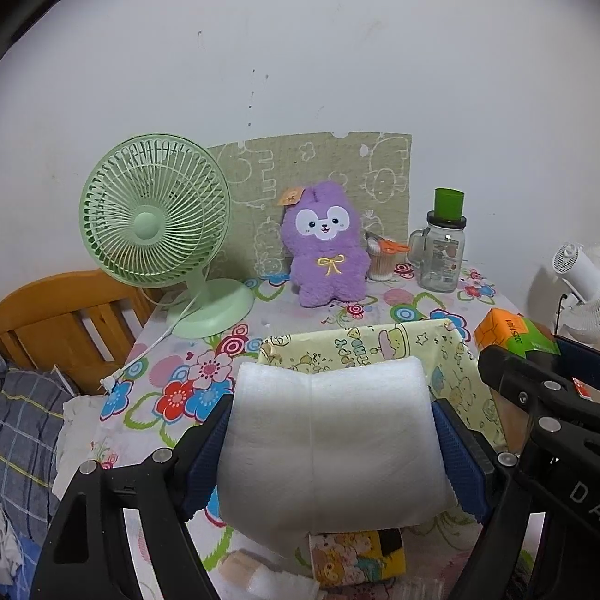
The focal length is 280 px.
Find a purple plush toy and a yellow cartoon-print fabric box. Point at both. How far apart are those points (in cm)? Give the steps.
Purple plush toy: pixel (327, 249), depth: about 45.1 cm
Yellow cartoon-print fabric box: pixel (459, 369), depth: about 25.3 cm
Gap across the image: about 21.0 cm
Depth gap = 45.1 - 25.3 = 19.8 cm
Total distance = sqrt(gap across the image^2 + depth gap^2) = sqrt(21.0^2 + 19.8^2) = 28.9 cm
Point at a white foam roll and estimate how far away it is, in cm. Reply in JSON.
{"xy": [330, 443], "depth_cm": 9.5}
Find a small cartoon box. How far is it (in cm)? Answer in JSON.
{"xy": [357, 554], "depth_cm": 16.9}
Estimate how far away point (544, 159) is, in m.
0.48
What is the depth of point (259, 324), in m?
0.46
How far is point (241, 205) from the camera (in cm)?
49.7
